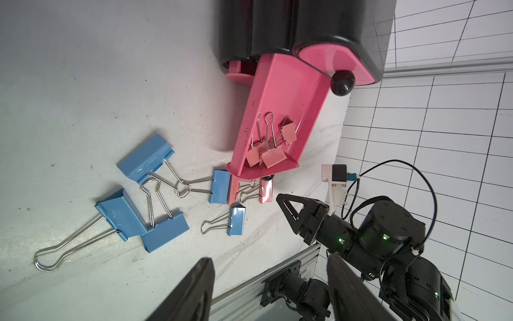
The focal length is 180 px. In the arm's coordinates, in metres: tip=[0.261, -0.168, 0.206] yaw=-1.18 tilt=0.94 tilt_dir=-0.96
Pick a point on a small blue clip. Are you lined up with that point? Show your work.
Small blue clip: pixel (143, 162)
Spot straight below the gripper: (134, 180)
Error right in the image ≈ 0.011 m
Error up in the image ≈ 0.018 m
Image right, in the arm's axes = (cos(yaw), sin(yaw)) = (cos(-1.18), sin(-1.18)) = (0.381, -0.925)
Image up, in the arm's axes = (-sin(yaw), cos(yaw)) = (0.925, 0.381)
Move = error right × image right + error up × image up = 0.011 × (0.381, -0.925) + 0.018 × (0.925, 0.381) = (0.021, -0.003) m
New position = tip + move = (0.261, -0.168) + (0.021, -0.003) = (0.282, -0.171) m
Distance to move = √(0.021² + (-0.003)²) = 0.021 m
Lined up (within 0.02 m)? 0.021 ≥ 0.02, so no
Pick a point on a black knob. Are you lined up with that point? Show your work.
Black knob: pixel (342, 78)
Spot straight below the gripper: (134, 180)
Error right in the image ≈ 0.194 m
Error up in the image ≈ 0.103 m
Image right, in the arm's axes = (cos(yaw), sin(yaw)) = (cos(-1.18), sin(-1.18)) = (0.381, -0.925)
Image up, in the arm's axes = (-sin(yaw), cos(yaw)) = (0.925, 0.381)
Move = error right × image right + error up × image up = 0.194 × (0.381, -0.925) + 0.103 × (0.925, 0.381) = (0.169, -0.140) m
New position = tip + move = (0.261, -0.168) + (0.169, -0.140) = (0.430, -0.308) m
Distance to move = √(0.169² + (-0.140)²) = 0.219 m
Lined up (within 0.02 m)? 0.219 ≥ 0.02, so no
